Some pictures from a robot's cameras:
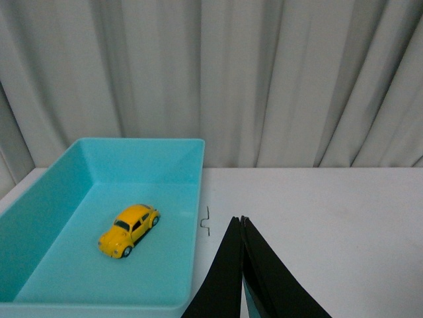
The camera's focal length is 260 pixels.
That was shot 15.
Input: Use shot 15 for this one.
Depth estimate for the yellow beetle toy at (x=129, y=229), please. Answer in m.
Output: 0.387
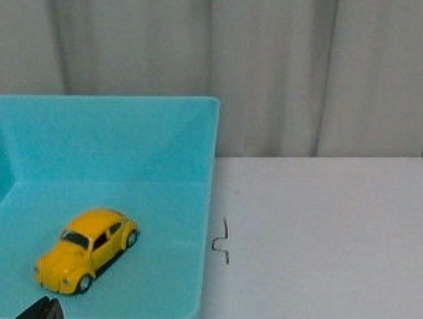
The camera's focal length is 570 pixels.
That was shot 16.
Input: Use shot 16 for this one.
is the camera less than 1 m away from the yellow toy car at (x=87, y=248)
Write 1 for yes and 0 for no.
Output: 1
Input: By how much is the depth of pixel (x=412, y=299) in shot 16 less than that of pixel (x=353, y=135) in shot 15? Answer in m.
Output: 0.095
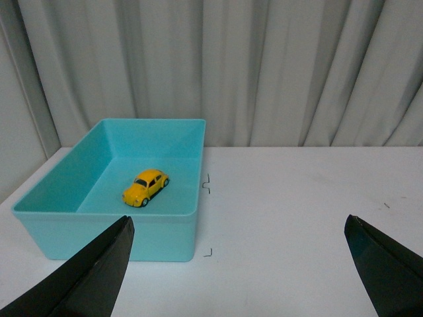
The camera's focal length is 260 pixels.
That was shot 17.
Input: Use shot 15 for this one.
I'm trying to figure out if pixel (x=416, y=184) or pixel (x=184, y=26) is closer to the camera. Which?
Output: pixel (x=184, y=26)
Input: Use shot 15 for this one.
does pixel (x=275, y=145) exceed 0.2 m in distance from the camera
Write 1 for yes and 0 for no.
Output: 1
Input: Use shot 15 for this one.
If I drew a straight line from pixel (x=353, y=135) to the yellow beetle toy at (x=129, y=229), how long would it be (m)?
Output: 0.486
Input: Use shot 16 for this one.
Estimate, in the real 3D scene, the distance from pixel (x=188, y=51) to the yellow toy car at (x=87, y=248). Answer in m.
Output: 0.237
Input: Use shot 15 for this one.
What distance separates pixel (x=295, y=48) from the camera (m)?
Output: 0.446
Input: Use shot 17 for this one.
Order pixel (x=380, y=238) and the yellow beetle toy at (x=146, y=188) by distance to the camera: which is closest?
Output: pixel (x=380, y=238)
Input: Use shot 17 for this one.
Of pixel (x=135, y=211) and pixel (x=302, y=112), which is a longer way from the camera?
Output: pixel (x=302, y=112)
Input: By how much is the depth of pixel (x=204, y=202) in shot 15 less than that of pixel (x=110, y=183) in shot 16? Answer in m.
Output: 0.128
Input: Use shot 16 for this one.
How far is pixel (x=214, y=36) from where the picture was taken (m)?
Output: 0.567
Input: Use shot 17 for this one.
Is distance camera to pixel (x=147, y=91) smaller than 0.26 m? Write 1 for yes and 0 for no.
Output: 0
